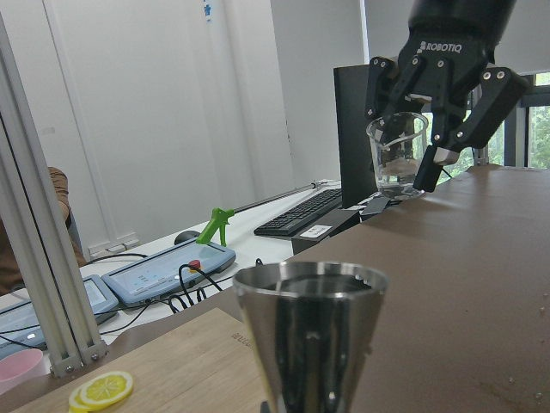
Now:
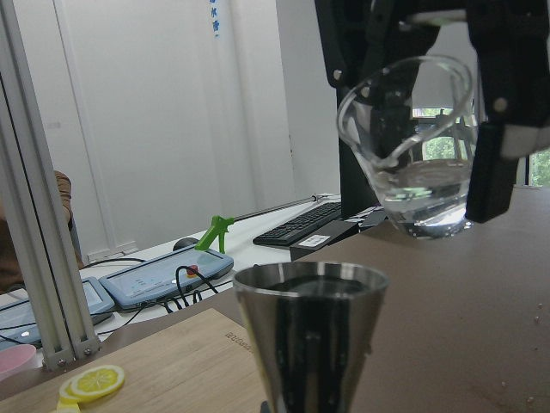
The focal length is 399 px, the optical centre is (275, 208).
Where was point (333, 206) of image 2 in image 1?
[333, 193]
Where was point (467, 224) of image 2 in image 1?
moved
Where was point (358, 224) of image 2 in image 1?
[359, 212]
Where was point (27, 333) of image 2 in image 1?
[33, 335]
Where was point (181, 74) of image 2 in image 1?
[174, 61]
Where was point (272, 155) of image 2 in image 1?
[270, 141]
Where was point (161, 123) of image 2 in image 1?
[156, 112]
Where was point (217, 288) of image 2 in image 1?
[220, 284]
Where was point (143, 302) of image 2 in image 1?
[147, 299]
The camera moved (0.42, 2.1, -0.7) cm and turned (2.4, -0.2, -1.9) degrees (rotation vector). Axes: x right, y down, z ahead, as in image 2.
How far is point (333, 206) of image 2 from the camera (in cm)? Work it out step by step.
Match in image 1: (333, 193)
Lens distortion: small
Corrected for the turn = (333, 193) rotated by (-2.4, 0.2, 1.9) degrees = (335, 212)
Parallax in y = 212 - 206 = 6 px, too small to triangulate
Estimated depth ~ 147.5 cm
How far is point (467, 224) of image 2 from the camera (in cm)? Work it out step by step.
Match in image 1: it moved, so can't triangulate
Estimated depth ~ 16.5 cm
